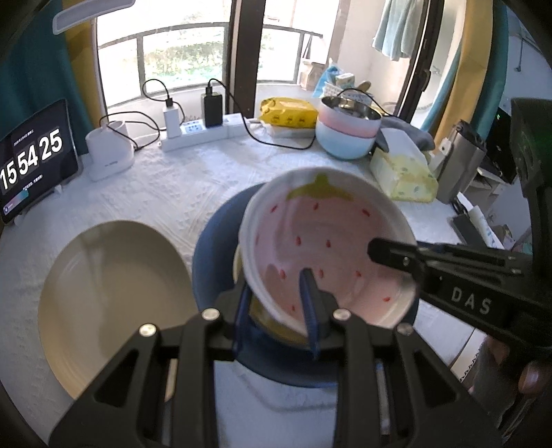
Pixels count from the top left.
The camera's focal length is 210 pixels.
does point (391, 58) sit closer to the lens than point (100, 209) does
No.
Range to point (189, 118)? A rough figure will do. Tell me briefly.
Roughly 1.52 meters from the viewpoint.
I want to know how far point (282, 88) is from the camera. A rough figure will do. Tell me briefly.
Roughly 1.83 meters from the viewpoint.
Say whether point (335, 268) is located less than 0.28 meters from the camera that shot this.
Yes.
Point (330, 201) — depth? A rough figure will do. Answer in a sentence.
It's about 0.16 meters away.
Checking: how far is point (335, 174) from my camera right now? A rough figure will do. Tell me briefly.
0.14 meters or so.
